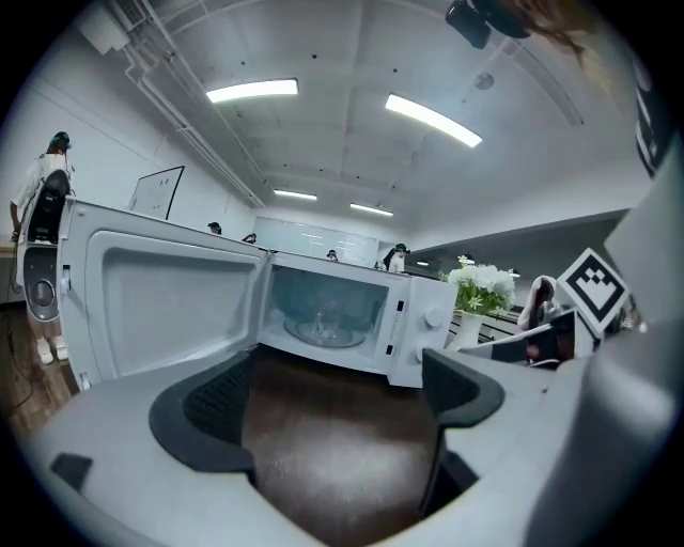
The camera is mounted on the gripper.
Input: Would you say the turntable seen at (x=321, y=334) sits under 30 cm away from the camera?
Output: No
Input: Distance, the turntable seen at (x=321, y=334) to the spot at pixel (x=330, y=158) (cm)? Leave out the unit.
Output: 458
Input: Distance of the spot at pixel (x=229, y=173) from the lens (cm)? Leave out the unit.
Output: 298
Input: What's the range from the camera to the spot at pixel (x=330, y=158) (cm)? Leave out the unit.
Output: 370
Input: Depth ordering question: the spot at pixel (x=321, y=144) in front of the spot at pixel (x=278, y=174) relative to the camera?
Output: Yes
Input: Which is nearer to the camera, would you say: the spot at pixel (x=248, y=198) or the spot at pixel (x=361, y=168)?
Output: spot at pixel (x=361, y=168)
